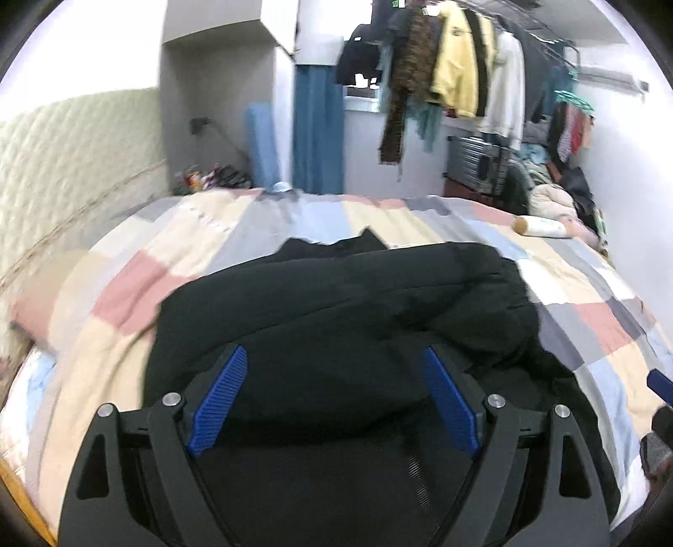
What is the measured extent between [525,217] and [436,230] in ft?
1.362

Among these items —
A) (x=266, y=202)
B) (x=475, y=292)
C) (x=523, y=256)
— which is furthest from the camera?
(x=266, y=202)

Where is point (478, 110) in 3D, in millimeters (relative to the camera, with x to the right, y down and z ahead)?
(699, -806, 907)

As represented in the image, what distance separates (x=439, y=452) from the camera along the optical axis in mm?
191

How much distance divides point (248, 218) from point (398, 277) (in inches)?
21.88

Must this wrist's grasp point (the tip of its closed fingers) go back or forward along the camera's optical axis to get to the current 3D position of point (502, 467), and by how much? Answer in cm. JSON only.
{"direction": "back", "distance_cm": 9.1}

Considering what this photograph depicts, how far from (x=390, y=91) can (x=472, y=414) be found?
62.99 inches

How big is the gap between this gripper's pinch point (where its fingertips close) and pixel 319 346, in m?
0.063

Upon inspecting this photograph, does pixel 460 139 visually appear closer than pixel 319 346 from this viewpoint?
No

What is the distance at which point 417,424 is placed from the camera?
0.732 feet

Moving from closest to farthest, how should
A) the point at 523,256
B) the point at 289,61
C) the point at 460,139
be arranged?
1. the point at 523,256
2. the point at 289,61
3. the point at 460,139

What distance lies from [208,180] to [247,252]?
30.79 inches

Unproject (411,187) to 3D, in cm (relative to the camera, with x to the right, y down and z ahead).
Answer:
(72.0, -82.7, 221.0)

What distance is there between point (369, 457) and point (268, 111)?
122.9 centimetres

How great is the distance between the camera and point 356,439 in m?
0.208

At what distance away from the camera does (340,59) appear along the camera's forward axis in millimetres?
1225

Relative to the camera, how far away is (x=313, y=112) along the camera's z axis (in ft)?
5.496

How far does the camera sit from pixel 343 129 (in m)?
1.812

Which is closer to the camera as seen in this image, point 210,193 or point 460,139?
point 210,193

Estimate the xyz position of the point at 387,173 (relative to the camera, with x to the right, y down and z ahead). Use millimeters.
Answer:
(474, -913, 2120)

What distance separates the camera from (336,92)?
1615 mm

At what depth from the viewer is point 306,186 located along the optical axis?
2.007 m

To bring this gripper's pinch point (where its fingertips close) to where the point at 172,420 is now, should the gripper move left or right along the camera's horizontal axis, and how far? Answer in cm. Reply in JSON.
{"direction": "left", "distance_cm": 4.7}

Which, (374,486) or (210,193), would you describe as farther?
(210,193)

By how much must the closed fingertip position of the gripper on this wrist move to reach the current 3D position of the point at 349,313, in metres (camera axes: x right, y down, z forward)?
(0.013, -0.007, 0.068)

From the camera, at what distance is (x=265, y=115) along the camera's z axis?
3.031 feet

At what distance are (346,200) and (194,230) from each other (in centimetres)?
48.6
